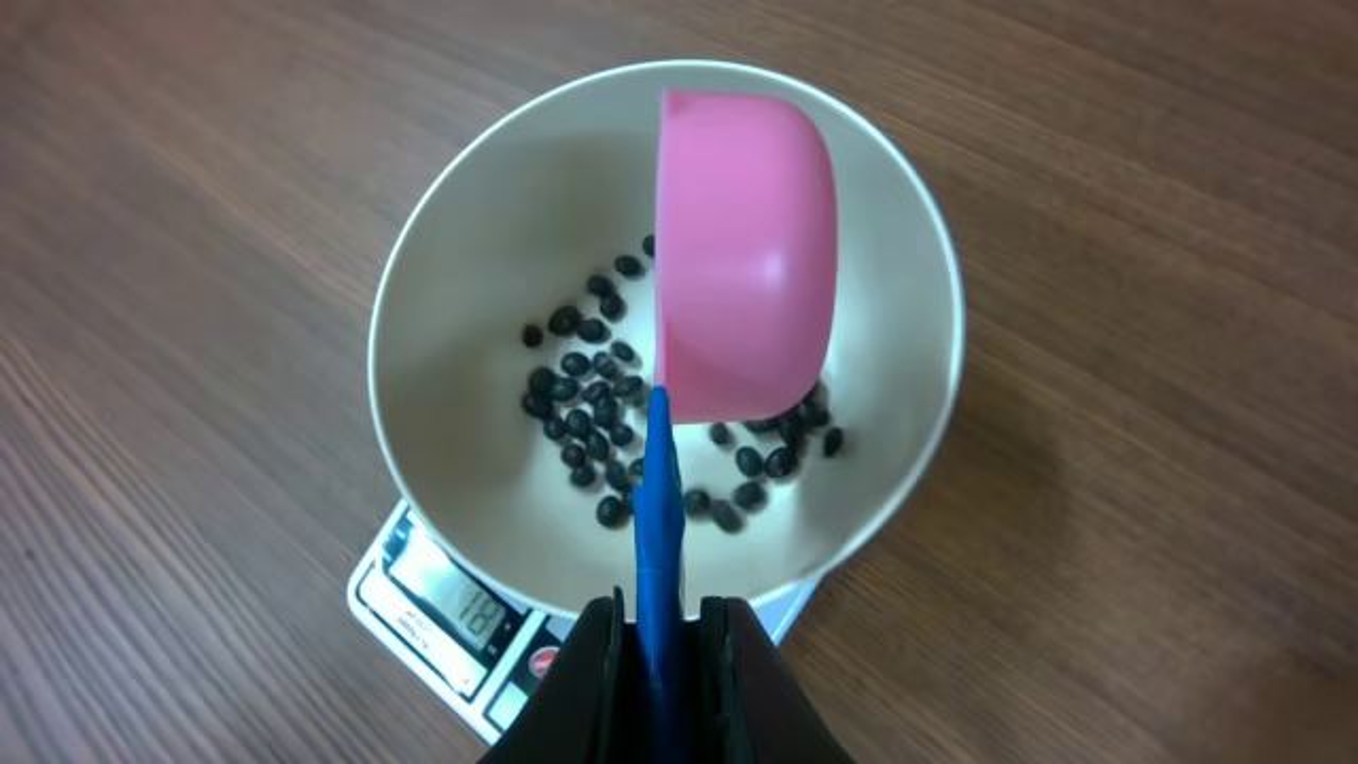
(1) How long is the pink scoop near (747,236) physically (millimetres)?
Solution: 64
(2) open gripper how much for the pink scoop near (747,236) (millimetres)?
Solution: 34
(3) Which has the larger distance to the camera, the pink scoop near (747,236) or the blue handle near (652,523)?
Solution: pink scoop
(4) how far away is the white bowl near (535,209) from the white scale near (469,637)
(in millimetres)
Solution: 161
